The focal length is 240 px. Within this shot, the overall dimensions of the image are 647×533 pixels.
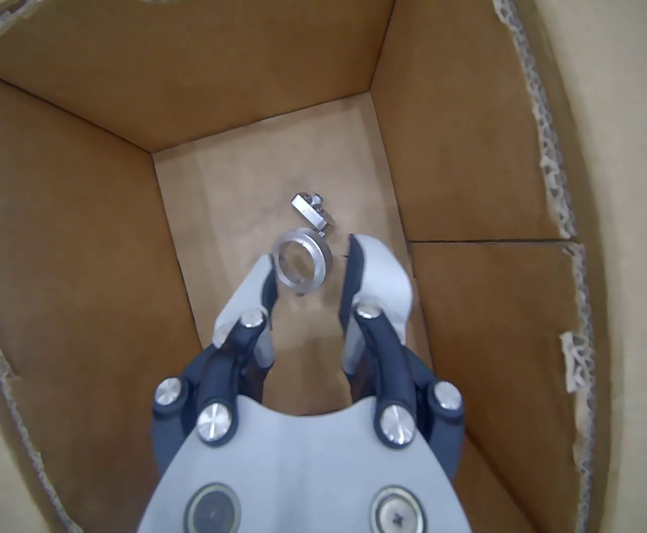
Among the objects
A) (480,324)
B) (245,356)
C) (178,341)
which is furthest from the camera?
(178,341)

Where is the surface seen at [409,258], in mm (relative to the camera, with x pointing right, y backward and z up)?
(89, -221, 0)

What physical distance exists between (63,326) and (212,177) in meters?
0.160

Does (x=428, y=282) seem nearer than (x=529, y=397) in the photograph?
No

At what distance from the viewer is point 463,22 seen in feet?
0.279

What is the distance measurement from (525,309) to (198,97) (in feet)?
0.774

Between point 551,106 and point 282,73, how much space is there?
6.45 inches

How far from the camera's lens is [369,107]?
0.700 feet

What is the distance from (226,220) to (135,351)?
0.419 feet

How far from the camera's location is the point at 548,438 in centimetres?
9.1

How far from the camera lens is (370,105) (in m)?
0.213

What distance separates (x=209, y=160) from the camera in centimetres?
22.7

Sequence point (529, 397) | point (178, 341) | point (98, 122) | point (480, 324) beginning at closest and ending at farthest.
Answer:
point (529, 397) → point (480, 324) → point (98, 122) → point (178, 341)

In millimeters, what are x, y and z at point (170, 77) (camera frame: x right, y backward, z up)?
(-91, -147, 116)

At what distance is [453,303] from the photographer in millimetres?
162

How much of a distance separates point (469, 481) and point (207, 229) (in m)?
0.283

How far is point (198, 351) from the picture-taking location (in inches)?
9.27

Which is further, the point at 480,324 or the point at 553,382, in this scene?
the point at 480,324

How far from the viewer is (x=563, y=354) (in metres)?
0.079

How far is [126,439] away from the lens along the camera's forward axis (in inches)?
5.53

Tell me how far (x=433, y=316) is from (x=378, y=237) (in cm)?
8.4

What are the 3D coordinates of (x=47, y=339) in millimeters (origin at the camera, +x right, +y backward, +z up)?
(-134, -113, -41)

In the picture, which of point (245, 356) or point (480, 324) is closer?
point (245, 356)
